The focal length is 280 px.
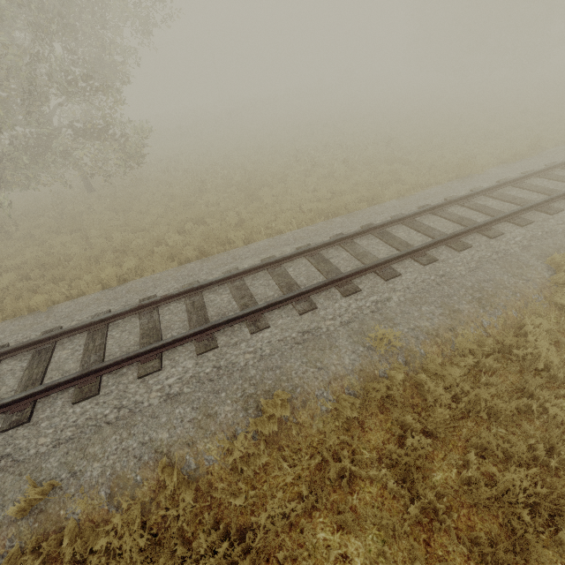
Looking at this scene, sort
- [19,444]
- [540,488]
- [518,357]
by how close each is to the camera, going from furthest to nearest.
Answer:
[518,357], [19,444], [540,488]

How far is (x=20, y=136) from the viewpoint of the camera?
1255 cm

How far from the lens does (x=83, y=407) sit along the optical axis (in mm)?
4793

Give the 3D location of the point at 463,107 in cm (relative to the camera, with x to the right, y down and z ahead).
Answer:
(1420, -1371, 2211)

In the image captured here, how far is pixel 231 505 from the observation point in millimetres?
3986

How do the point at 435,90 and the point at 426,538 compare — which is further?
the point at 435,90

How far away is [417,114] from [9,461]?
2903 cm

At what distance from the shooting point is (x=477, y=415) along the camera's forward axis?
14.8ft

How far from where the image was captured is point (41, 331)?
6.59m

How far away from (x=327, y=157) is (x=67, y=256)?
43.9 ft

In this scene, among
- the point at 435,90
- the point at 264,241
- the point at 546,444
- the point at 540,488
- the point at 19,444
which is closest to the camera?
the point at 540,488

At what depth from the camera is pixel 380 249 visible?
746cm

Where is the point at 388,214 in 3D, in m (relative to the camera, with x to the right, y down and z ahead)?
(3.39, -2.15, 8.99)

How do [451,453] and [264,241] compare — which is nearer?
[451,453]

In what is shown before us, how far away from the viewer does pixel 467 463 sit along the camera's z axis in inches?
156

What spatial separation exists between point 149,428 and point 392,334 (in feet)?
14.0

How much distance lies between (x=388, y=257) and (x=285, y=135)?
20806 mm

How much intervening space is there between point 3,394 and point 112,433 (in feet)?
8.47

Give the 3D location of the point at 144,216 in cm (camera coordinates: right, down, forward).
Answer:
(-627, -298, 1281)

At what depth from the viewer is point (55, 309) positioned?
7.54 m

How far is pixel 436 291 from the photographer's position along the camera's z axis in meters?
6.12

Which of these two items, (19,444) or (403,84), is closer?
(19,444)
